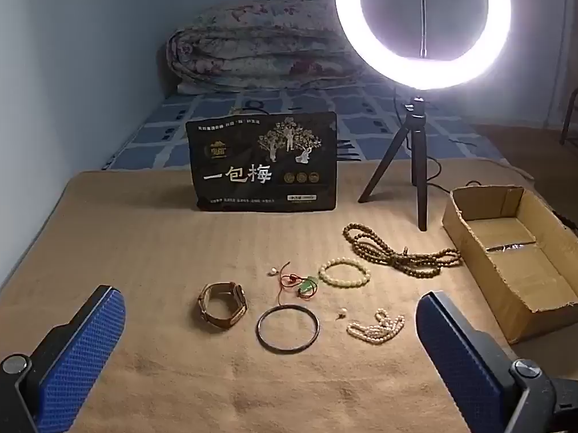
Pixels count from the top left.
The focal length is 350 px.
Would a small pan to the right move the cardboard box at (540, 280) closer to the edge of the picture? No.
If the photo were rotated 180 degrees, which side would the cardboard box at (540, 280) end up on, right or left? Left.
